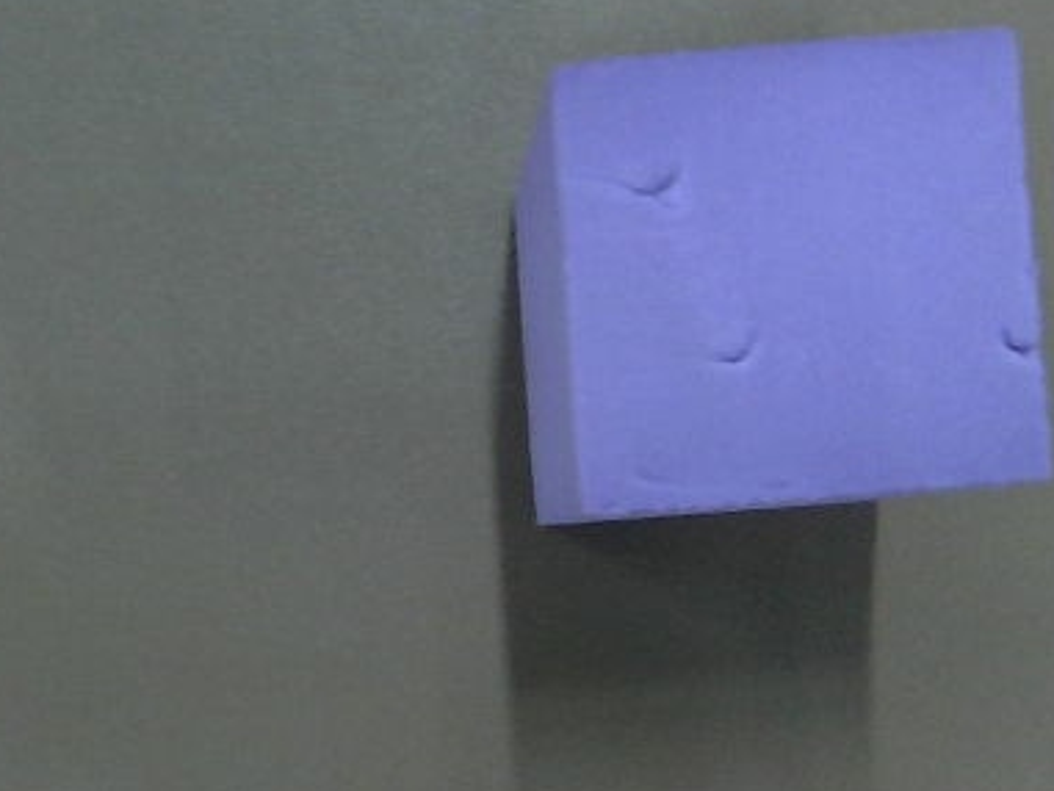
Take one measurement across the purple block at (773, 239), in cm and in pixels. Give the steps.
True span ≈ 5.8 cm
Edge pixels: (758, 49), (796, 504)
Apparent span = sqrt((796 - 758)^2 + (504 - 49)^2) = 457 px
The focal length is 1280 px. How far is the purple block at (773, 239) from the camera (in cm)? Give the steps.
Distance from the camera = focal length * true span / apparent span = 1280 * 5.8 / 457 = 16.2 cm
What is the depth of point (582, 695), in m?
0.223
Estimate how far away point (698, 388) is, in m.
0.162
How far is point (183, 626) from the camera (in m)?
0.224
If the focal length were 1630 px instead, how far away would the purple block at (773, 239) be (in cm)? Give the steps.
Distance from the camera = focal length * true span / apparent span = 1630 * 5.8 / 457 = 20.7 cm
